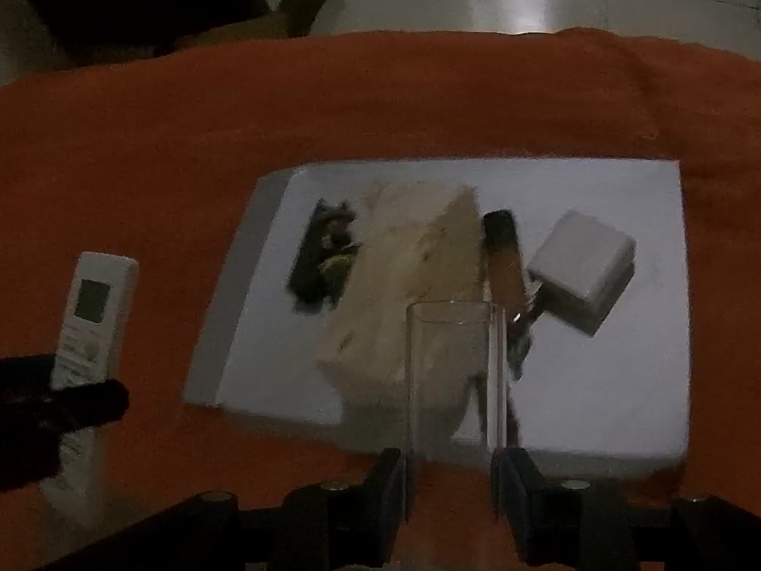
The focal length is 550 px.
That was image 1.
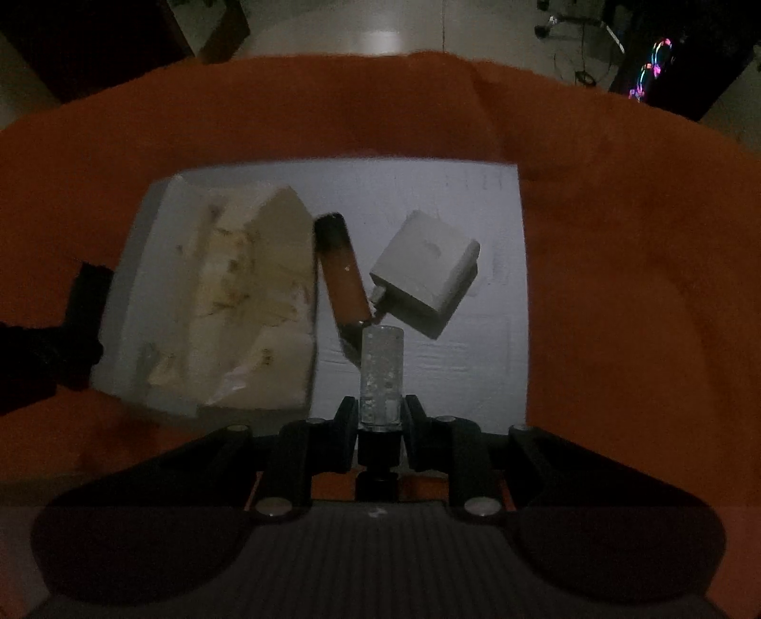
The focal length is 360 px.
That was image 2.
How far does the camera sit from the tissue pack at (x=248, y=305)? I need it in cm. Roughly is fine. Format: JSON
{"result_cm": 20}
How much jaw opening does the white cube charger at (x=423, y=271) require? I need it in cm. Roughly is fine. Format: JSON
{"result_cm": 6}
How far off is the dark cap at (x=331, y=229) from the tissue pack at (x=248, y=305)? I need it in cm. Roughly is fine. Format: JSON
{"result_cm": 10}
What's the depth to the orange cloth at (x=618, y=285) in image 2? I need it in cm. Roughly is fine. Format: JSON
{"result_cm": 28}
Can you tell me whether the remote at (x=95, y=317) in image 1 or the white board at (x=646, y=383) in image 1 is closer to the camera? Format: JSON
{"result": "remote"}
